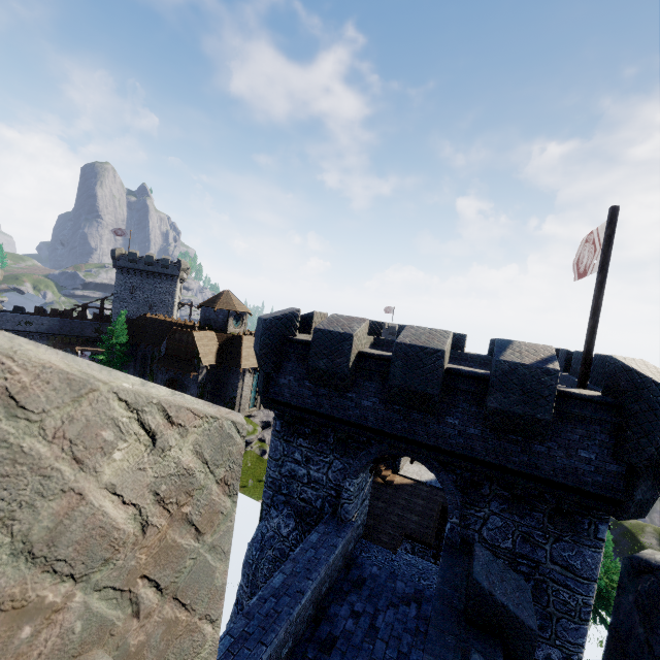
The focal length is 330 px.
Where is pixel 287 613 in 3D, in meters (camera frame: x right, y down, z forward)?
(-0.92, 6.09, 7.09)

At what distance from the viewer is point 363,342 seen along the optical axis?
10.5 metres

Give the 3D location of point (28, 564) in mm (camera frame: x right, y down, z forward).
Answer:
(-637, 496, 697)

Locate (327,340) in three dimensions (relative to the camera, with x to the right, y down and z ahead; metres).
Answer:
(-0.08, 0.33, 9.95)

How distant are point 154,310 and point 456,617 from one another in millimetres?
63196

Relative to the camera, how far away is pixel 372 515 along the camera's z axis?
13703 millimetres

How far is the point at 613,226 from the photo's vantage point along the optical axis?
8.44m

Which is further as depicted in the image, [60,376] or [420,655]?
[420,655]

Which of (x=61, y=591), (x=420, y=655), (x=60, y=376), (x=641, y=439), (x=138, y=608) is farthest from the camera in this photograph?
(x=420, y=655)

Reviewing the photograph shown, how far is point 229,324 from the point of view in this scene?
127 feet

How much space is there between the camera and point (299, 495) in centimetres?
1138

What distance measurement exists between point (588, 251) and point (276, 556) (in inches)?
544

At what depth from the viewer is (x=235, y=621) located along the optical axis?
6742 millimetres

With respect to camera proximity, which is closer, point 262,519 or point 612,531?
point 262,519

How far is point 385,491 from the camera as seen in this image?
1578cm

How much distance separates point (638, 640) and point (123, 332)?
47851 mm

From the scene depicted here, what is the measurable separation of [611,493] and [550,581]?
2898mm

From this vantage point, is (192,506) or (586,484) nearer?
(192,506)

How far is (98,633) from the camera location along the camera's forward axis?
0.87 metres

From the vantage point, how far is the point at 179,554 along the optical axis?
42.9 inches

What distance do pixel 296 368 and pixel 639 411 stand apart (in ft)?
28.6

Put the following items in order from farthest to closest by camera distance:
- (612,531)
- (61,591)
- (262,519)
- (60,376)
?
(612,531) → (262,519) → (61,591) → (60,376)

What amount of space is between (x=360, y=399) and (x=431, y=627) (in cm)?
525
